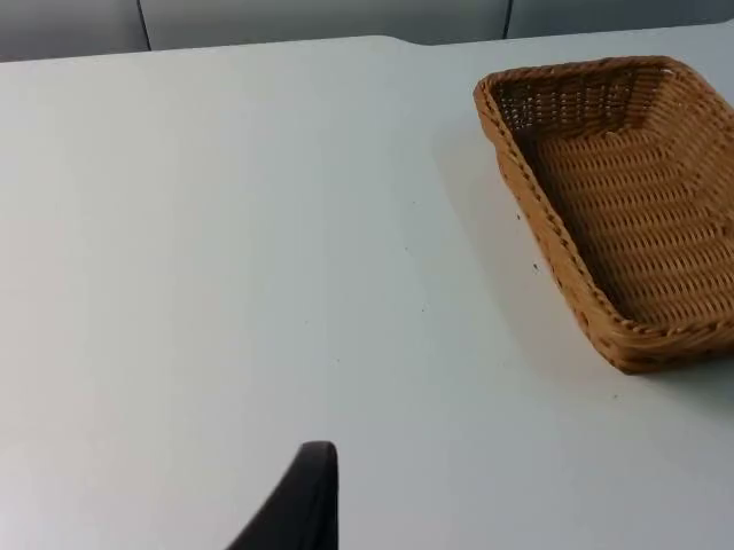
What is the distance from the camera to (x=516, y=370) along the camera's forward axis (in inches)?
18.73

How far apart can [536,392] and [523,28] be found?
1.705 feet

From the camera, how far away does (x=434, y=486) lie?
16.53 inches

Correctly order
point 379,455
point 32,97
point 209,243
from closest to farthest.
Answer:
point 379,455, point 209,243, point 32,97

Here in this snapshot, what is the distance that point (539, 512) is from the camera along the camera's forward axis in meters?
0.410

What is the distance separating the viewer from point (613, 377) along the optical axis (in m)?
0.473

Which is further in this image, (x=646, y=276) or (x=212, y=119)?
(x=212, y=119)

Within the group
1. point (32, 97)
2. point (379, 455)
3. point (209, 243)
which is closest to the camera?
point (379, 455)

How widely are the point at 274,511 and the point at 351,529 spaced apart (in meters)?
0.332

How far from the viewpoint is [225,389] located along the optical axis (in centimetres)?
46.3

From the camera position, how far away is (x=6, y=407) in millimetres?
453

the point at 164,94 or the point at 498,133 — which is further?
the point at 164,94

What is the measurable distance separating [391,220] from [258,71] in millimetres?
256

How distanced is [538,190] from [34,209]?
1.311 ft

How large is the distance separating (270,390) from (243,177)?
0.222m

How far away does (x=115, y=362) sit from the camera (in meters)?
0.477

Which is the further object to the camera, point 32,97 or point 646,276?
point 32,97

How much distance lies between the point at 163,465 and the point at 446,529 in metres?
0.173

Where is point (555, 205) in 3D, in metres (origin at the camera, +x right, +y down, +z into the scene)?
(0.150, -0.067, 0.573)

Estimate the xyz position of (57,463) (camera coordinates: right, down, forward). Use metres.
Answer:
(-0.189, 0.106, 0.428)

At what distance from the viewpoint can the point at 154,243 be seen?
1.811 feet

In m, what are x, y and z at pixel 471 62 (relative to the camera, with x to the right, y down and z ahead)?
(0.105, -0.235, 0.735)

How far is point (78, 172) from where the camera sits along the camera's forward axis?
1.995 feet
